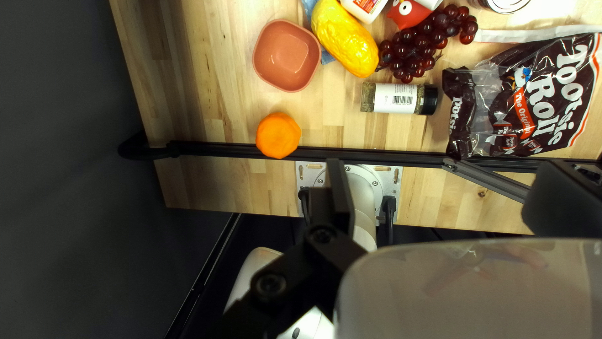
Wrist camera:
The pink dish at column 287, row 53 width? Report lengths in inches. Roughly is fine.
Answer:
around 4 in
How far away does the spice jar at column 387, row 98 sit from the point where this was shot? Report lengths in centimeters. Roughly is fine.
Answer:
around 47 cm
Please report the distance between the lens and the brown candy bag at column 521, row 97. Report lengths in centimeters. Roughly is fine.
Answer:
around 45 cm
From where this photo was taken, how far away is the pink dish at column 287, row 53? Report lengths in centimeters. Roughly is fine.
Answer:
around 50 cm
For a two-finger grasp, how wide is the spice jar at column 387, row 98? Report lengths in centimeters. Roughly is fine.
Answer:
around 4 cm
